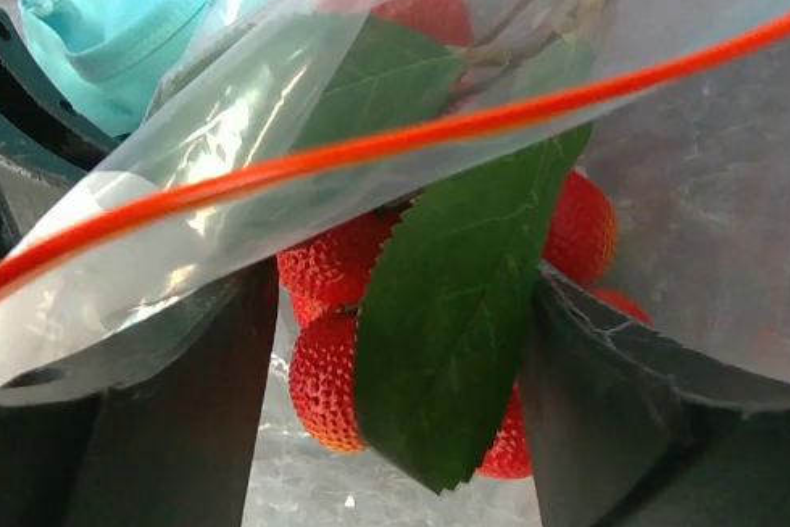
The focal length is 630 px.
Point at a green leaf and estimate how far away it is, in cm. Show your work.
Location: (445, 308)
Opposite edges: (399, 467), (493, 162)
Size in the image = sqrt((493 - 399)**2 + (467 - 162)**2) = 319 px
Physical size ~ 5.7 cm
Distance = focal length * physical size / size in the image = 630 * 5.7 / 319 = 11.3 cm
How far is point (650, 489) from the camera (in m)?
0.065
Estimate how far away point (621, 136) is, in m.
0.188
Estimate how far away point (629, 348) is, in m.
0.086
